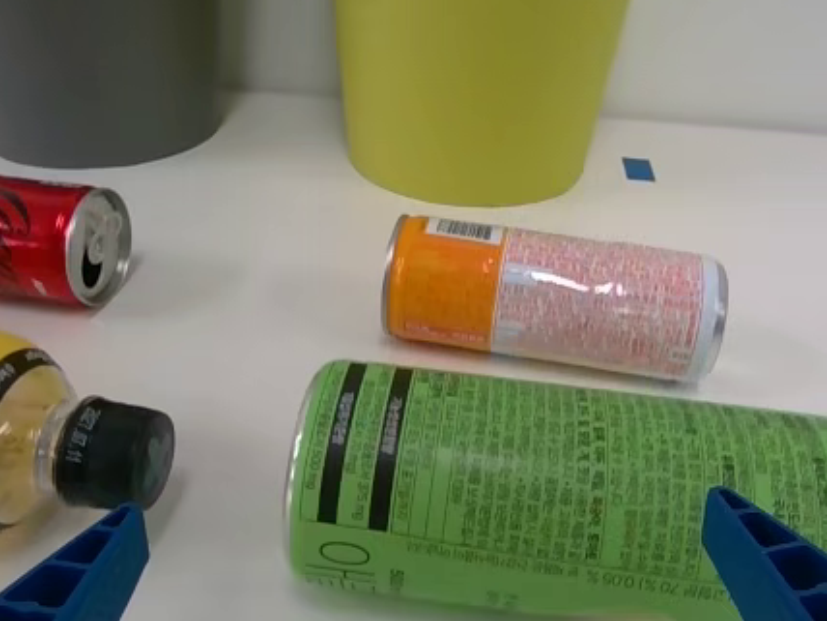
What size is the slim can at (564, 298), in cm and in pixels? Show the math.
True size ≈ 13.1 cm
Edges: (384, 271), (722, 322)
Apparent size = √((722 − 384)² + (322 − 271)²) = 342 px
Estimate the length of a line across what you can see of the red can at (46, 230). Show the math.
True size ≈ 5.0 cm
Edges: (39, 299), (51, 184)
Apparent size = √((51 − 39)² + (299 − 184)²) = 116 px
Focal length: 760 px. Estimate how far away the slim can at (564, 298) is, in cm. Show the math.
Distance from the camera = focal length × true size ÷ apparent size = 760 × 13.1 ÷ 342 = 29.1 cm
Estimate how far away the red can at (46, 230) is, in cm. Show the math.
Distance from the camera = focal length × true size ÷ apparent size = 760 × 5.0 ÷ 116 = 32.8 cm
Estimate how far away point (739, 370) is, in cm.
32.7
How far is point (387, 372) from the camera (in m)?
0.212
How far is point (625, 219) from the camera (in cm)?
44.4
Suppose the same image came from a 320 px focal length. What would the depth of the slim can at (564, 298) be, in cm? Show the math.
Distance from the camera = focal length × true size ÷ apparent size = 320 × 13.1 ÷ 342 = 12.3 cm
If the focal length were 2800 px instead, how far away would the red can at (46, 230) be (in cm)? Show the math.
Distance from the camera = focal length × true size ÷ apparent size = 2800 × 5.0 ÷ 116 = 120.7 cm
